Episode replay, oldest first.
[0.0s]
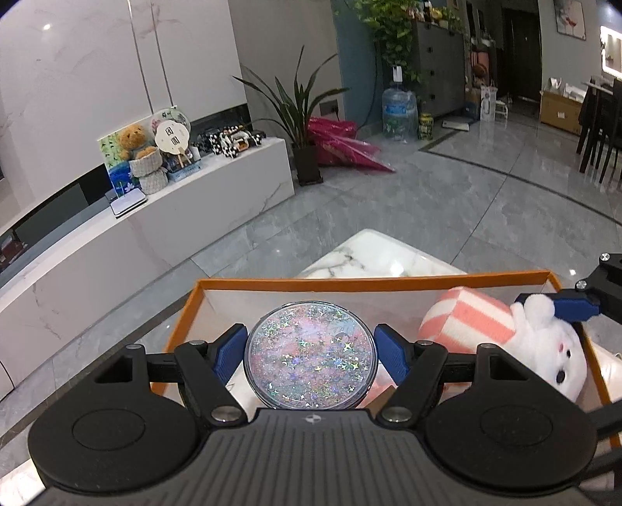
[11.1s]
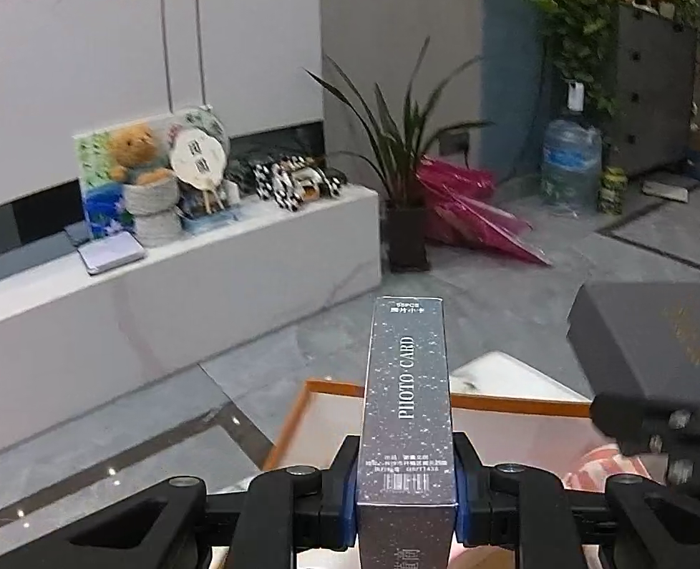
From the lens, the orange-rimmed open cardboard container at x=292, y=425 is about three hundred forty millimetres away.
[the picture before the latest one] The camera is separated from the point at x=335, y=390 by one hundred twenty-one millimetres.
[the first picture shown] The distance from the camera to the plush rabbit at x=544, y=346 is ninety-eight millimetres.
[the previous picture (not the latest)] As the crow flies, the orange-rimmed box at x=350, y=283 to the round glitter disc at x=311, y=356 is seventy-four millimetres.
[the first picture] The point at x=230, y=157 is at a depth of one thousand one hundred eighty millimetres.
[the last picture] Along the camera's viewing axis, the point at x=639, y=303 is one hundred ninety-four millimetres out.
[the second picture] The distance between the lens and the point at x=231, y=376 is one thousand two hundred seventy-seven millimetres.
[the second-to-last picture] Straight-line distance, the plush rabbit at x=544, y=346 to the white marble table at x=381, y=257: two hundred ninety-nine millimetres.
